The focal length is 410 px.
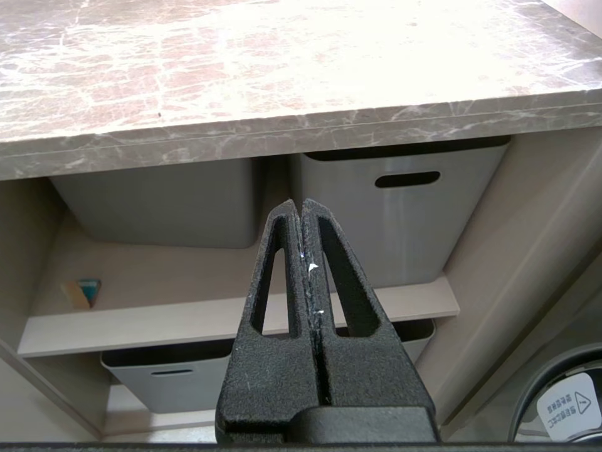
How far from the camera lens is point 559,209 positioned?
1.425 ft

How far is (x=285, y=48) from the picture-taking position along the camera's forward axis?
367 mm

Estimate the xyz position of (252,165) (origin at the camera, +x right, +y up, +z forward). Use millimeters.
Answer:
(-74, 91, 601)

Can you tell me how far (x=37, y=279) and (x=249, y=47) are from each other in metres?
0.568

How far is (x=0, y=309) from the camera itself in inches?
21.61

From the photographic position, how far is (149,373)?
723mm

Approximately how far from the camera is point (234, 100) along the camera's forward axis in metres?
0.305

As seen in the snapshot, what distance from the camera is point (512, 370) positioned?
624mm

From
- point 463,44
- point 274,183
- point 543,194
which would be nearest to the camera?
point 463,44

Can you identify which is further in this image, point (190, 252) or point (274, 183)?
point (274, 183)

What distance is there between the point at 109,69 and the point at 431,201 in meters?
0.395

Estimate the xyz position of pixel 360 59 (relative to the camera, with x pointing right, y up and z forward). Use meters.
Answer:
(0.051, 0.145, 0.351)

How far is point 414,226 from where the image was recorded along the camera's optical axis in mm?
558

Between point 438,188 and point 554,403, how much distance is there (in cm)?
26.4

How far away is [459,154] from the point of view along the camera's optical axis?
0.464 m

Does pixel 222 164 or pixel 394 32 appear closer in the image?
pixel 394 32

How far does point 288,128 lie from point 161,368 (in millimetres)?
585

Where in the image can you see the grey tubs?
(402, 201)
